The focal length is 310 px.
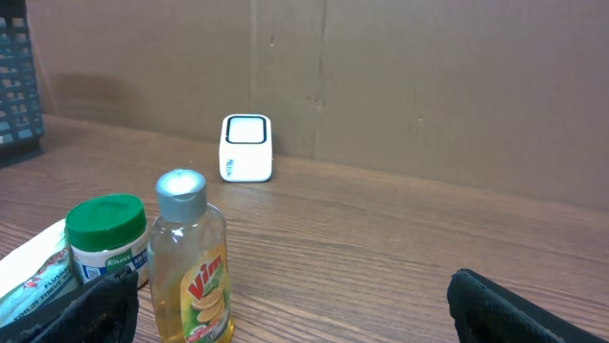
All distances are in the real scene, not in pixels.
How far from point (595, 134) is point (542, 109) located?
8.5 cm

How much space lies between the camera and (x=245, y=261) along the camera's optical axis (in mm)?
370

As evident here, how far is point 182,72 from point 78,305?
2.282 feet

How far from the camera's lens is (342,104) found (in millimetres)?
593

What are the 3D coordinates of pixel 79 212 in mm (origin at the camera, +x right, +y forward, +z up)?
(-217, 294, -40)

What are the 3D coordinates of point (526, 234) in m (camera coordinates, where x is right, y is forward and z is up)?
(0.319, 0.448, -0.091)

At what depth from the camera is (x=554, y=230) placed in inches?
18.30

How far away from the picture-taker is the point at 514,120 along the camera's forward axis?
513mm

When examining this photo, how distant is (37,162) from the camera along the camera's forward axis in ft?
1.88

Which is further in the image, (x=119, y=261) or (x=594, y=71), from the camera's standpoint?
(x=594, y=71)

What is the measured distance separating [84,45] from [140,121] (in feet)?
0.72

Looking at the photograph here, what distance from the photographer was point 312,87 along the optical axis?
1.969 feet

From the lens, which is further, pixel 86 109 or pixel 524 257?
pixel 86 109

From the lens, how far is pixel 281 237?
413mm

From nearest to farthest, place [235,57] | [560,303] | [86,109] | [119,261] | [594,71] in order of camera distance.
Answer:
1. [119,261]
2. [560,303]
3. [594,71]
4. [235,57]
5. [86,109]

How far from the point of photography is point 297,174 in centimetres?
58.9

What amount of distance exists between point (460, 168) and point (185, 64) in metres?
0.60

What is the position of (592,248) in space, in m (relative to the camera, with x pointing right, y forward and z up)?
(0.395, 0.428, -0.105)

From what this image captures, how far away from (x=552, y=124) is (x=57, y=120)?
3.595 feet

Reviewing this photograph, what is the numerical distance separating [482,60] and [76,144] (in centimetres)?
80.5

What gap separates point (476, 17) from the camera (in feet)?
1.56

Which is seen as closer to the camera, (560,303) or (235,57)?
(560,303)

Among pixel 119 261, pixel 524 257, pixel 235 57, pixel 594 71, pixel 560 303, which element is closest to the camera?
pixel 119 261
